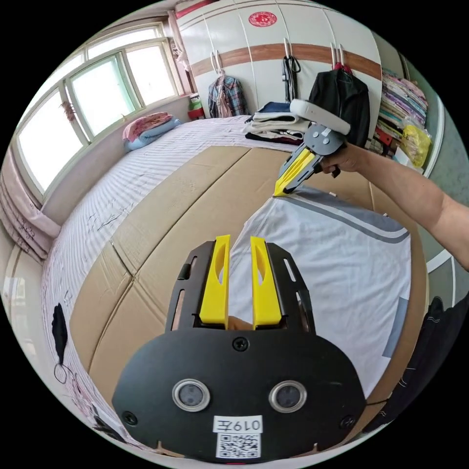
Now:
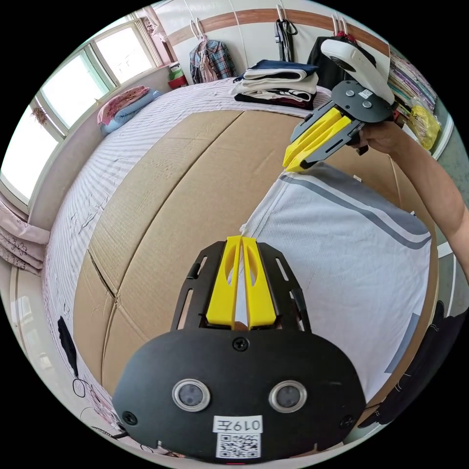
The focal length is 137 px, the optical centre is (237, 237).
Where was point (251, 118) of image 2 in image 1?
[257, 154]
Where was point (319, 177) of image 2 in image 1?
[301, 195]
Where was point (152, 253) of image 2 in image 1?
[176, 242]
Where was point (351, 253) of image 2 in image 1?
[325, 243]
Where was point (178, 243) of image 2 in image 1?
[198, 235]
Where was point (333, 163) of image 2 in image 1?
[312, 185]
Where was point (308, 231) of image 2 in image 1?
[291, 228]
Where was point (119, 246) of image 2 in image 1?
[146, 237]
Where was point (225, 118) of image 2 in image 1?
[237, 152]
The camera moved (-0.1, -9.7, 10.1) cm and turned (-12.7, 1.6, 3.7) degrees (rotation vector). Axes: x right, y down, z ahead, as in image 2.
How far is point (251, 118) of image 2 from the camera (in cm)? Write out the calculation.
Match in image 1: (257, 154)
Lens distortion: too large to triangulate
Depth ≈ 39.2 cm
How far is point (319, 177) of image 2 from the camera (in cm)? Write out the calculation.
Match in image 1: (301, 195)
Lens distortion: too large to triangulate
Depth ≈ 25.4 cm
